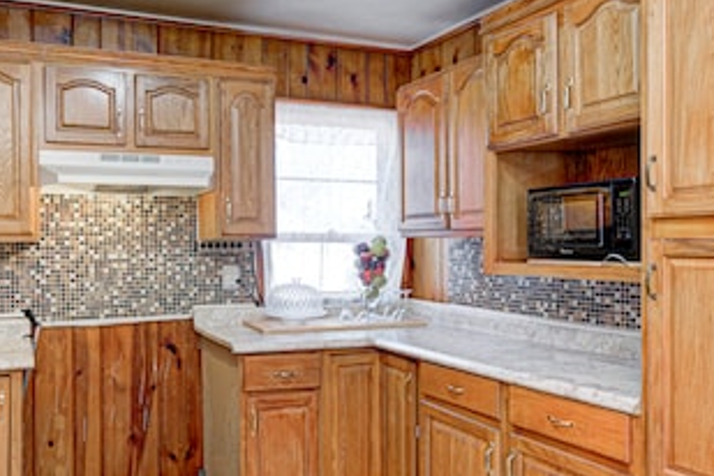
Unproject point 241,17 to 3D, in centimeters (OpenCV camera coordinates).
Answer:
(-63, -116, 350)

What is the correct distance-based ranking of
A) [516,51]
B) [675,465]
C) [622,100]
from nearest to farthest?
[675,465]
[622,100]
[516,51]

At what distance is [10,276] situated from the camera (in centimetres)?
305

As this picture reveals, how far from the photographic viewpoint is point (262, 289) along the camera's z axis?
12.1 ft

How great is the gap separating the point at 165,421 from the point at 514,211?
2012 mm

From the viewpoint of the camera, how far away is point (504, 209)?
2.88 meters

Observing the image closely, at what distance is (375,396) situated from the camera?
3098 mm

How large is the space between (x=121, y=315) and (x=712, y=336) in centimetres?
257

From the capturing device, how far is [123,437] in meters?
3.27

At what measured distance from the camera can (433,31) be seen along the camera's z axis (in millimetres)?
3887

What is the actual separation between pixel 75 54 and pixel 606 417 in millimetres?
2560

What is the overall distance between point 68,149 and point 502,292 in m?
2.17

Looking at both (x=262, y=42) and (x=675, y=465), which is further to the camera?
(x=262, y=42)

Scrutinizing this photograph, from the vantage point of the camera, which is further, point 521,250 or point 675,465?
point 521,250

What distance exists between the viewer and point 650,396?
1.94 m

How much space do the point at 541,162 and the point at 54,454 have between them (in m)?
2.64

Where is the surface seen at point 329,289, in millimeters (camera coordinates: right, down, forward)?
(-185, 307, 3919)

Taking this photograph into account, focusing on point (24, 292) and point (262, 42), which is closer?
point (24, 292)

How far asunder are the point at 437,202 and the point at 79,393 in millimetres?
2006

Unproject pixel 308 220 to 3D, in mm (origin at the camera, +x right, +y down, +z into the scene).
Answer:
(-300, -95, 3834)

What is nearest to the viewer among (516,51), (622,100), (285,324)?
(622,100)

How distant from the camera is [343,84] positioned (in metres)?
3.96

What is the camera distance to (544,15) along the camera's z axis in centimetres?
256
